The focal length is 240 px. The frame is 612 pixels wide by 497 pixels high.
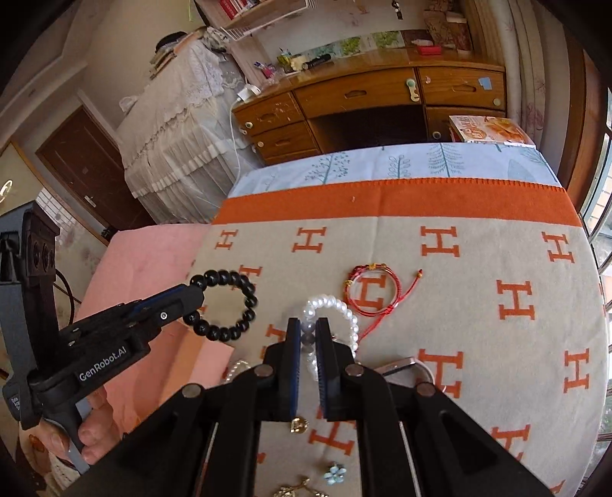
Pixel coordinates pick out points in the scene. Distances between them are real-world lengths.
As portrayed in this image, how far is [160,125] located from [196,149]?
0.426m

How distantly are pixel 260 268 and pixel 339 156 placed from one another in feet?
0.871

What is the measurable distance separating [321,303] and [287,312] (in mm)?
149

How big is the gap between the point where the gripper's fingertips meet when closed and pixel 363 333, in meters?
0.114

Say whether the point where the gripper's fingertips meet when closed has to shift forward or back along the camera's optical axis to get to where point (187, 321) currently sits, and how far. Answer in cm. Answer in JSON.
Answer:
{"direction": "forward", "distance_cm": 3.8}

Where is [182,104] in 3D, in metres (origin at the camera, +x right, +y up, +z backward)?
(-0.690, 0.884, -0.940)

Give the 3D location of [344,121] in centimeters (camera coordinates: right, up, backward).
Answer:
(16.8, 64.5, -90.9)

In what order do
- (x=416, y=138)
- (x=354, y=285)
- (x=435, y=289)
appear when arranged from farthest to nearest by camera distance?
(x=416, y=138) → (x=354, y=285) → (x=435, y=289)

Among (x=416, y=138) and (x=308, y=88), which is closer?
(x=308, y=88)

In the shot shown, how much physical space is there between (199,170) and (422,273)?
4.583ft

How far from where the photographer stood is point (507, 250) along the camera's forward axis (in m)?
0.195

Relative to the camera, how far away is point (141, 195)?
5.682ft

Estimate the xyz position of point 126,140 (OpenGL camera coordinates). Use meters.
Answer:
(-1.574, 1.074, -1.376)

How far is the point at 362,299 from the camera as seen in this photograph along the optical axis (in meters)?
0.246

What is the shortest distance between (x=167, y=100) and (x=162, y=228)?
33.36 inches

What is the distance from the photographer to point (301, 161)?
0.460 m

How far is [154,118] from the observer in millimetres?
1084

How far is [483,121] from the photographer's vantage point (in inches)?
17.83

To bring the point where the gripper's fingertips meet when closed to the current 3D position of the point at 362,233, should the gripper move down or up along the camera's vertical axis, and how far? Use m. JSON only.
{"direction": "up", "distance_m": 0.075}

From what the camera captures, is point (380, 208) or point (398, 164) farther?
point (398, 164)

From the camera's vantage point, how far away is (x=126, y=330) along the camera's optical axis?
0.096m

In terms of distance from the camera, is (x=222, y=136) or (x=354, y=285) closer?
(x=354, y=285)

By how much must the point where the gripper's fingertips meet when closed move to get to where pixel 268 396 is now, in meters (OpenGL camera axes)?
(-0.014, -0.007, 0.061)

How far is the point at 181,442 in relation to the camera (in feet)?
0.129

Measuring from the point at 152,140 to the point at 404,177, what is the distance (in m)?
1.669

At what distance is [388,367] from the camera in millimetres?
176

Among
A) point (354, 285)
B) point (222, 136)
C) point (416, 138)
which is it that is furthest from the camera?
point (222, 136)
